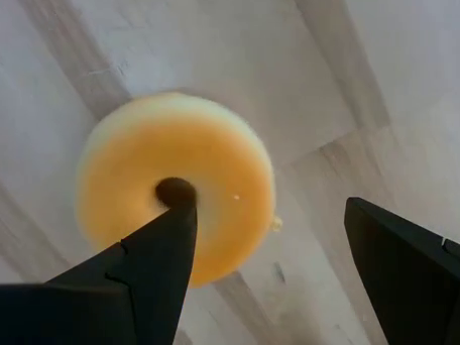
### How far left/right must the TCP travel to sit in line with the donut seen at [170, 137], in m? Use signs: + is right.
-0.041

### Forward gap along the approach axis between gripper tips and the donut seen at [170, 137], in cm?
2.9

